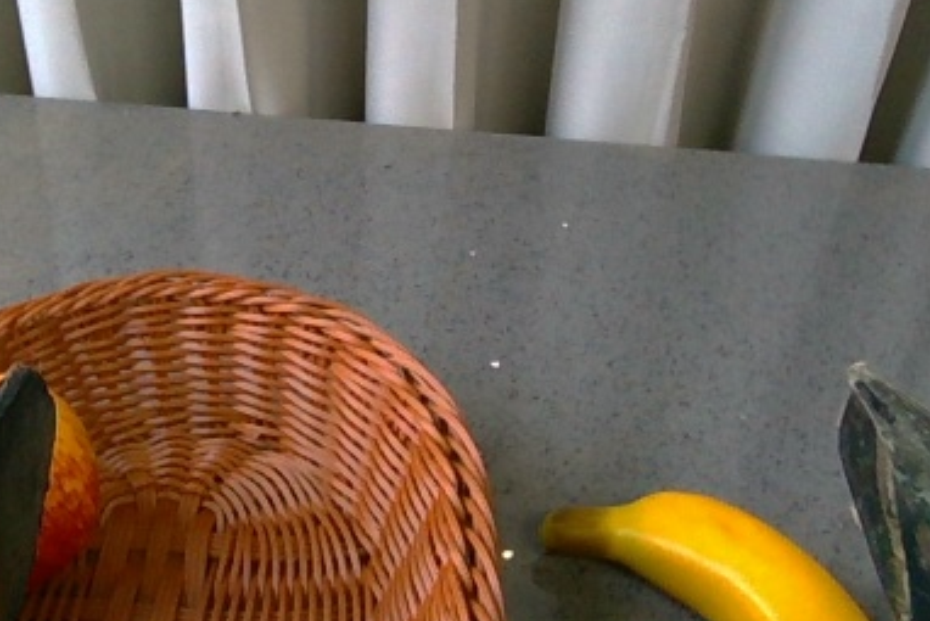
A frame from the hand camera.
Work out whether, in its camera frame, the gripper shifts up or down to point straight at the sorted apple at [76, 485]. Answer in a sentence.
I'd say down.

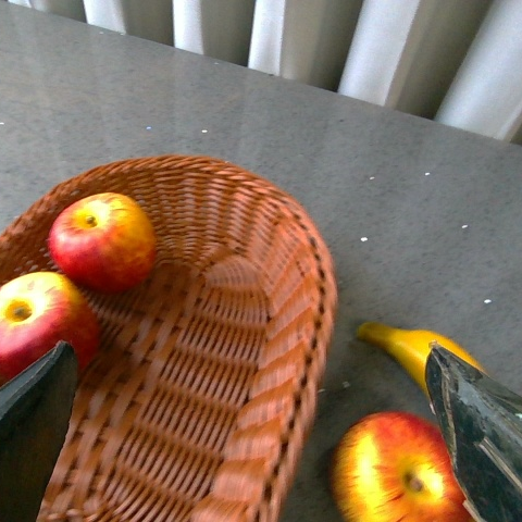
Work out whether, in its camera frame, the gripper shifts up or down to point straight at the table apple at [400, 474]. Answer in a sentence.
I'd say down.

